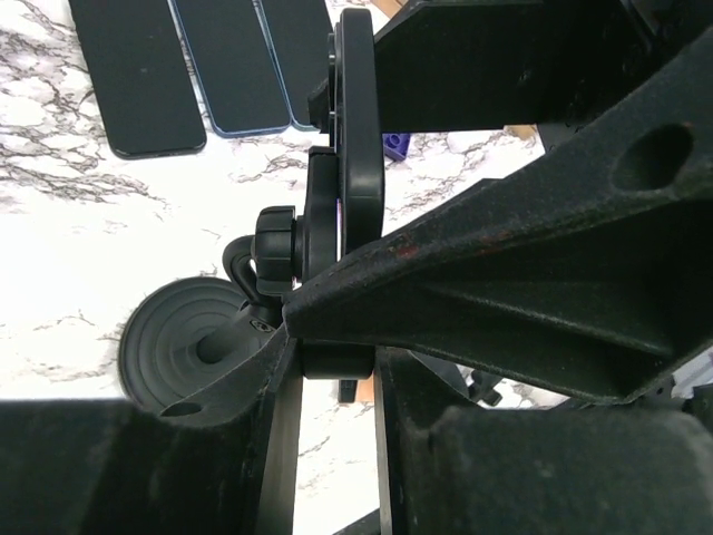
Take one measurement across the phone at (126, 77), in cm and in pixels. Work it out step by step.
Physical span ≈ 7.3 cm
Edges: (93, 87), (184, 61)
Apparent span = √((184 − 93)² + (87 − 61)²) = 95 px
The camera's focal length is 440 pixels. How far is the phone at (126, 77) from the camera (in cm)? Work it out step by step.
Depth = focal length × physical span / apparent span = 440 × 7.3 / 95 = 33.8 cm
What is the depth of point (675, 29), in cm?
8.7
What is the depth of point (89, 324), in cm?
29.2
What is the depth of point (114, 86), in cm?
32.5
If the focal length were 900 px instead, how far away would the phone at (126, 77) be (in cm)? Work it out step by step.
Depth = focal length × physical span / apparent span = 900 × 7.3 / 95 = 69.2 cm
